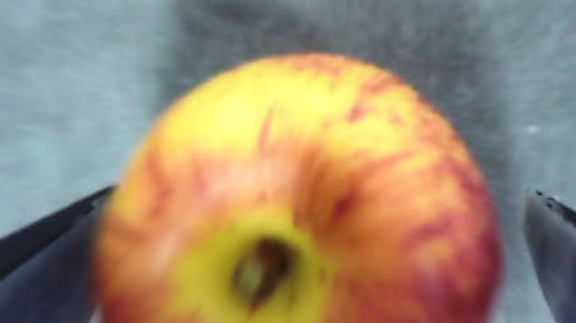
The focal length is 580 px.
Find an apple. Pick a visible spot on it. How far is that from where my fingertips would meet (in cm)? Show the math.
Where the fingertips would meet: at (336, 202), depth ≈ 13.4 cm
Apple: at (297, 228), depth ≈ 8.8 cm
Forward = object depth - fingertip depth = 8.8 - 13.4 = -4.6 cm
Right of the fingertips ≈ -0.6 cm
Down from the fingertips ≈ -0.5 cm
Distance = √(forward² + right² + down²) = √((-4.6)² + (-0.6)² + (-0.5)²) = 4.7 cm
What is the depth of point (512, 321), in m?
0.150
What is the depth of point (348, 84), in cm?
9.5
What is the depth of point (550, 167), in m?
0.150
